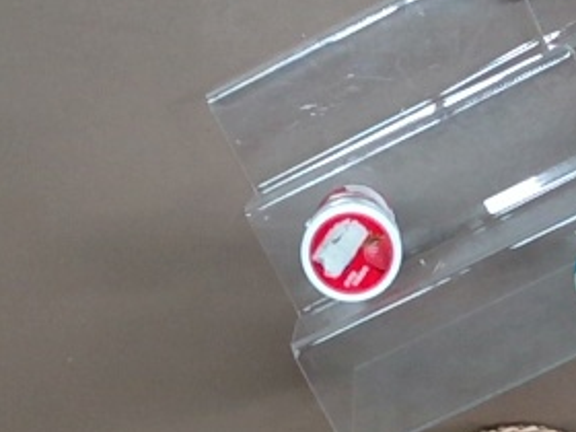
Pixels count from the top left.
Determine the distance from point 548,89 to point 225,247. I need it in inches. roughly 10.0 in
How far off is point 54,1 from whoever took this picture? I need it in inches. roughly 22.7 in
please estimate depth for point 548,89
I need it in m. roughly 0.547 m
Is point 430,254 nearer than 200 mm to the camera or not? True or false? false
